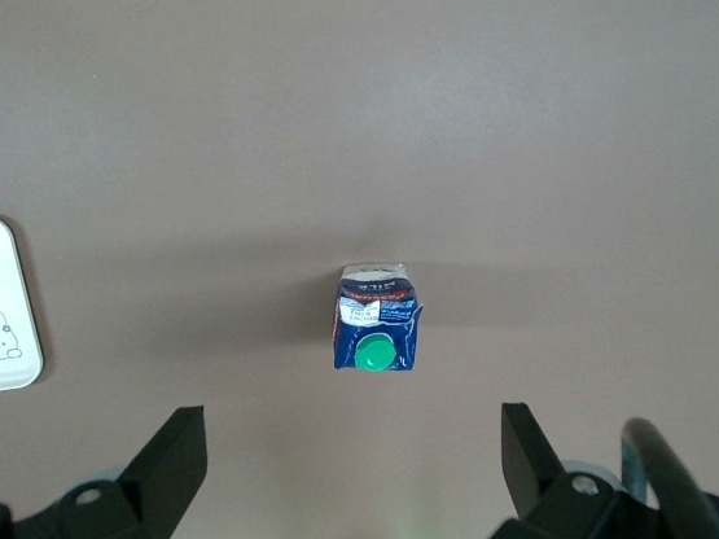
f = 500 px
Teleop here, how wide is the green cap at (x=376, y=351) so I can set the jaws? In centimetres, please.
3 centimetres

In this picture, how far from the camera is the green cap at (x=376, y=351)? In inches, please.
16 inches

